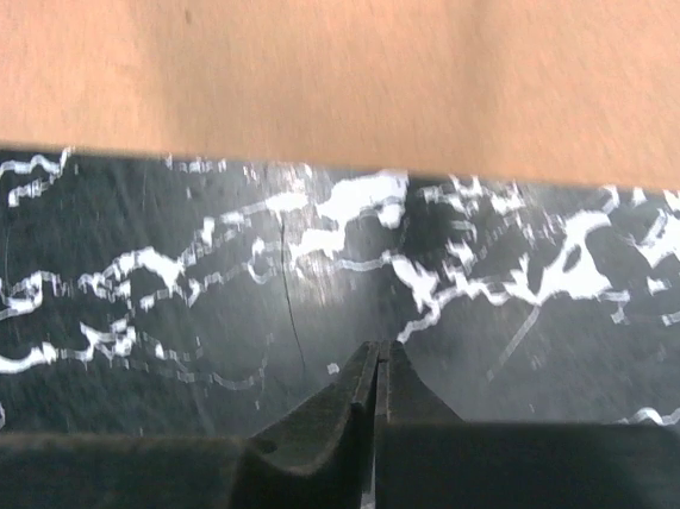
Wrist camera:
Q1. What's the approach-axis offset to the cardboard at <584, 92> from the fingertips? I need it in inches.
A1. 0.4 inches

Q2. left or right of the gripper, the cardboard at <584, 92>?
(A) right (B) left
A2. A

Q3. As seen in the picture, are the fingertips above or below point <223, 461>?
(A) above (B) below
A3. A

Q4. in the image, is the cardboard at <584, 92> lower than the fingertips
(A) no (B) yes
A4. A

